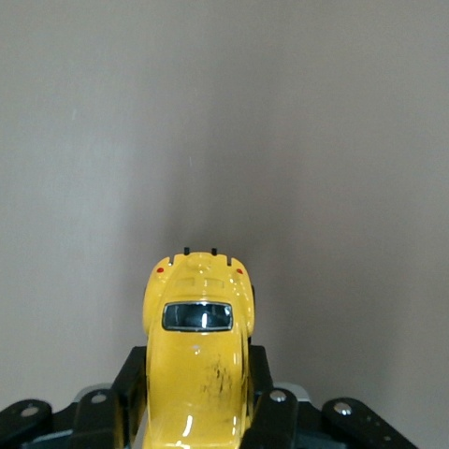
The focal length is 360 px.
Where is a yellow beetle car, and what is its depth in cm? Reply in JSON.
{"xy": [199, 299], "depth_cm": 14.3}
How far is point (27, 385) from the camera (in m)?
0.27
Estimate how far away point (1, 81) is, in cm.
24.4
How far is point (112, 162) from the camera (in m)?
0.26
